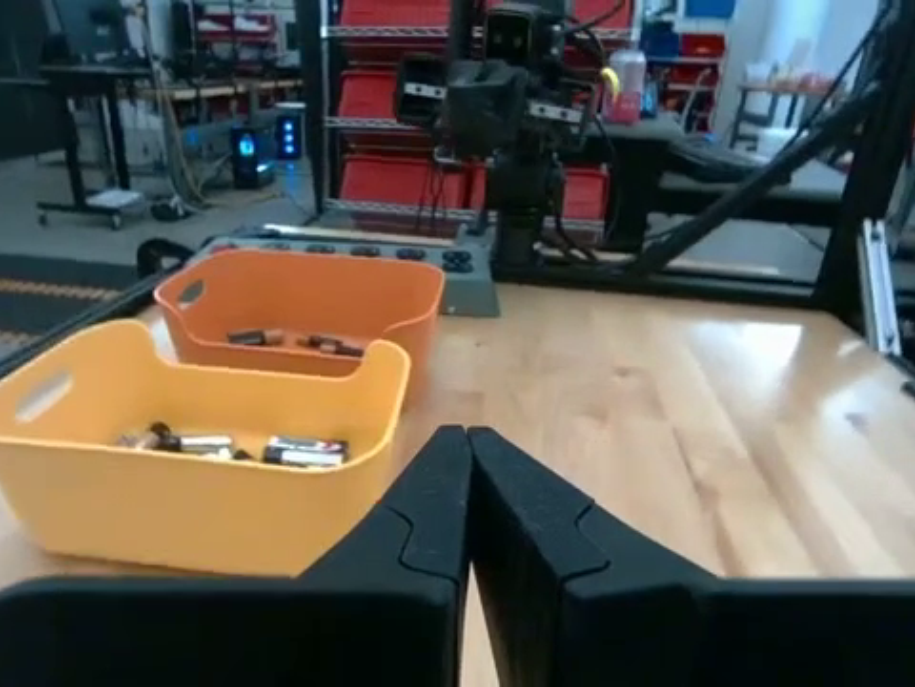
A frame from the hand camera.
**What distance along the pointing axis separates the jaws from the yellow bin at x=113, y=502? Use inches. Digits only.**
5.6

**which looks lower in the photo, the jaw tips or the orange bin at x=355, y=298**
The jaw tips.

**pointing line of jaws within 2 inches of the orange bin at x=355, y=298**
No.

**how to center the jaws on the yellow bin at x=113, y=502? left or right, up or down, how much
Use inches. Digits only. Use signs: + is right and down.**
(-5.9, 4.2)

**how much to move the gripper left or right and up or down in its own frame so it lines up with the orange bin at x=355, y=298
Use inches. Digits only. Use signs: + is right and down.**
(-2.6, 3.5)

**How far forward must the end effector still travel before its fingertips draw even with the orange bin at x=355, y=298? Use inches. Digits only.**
16.9

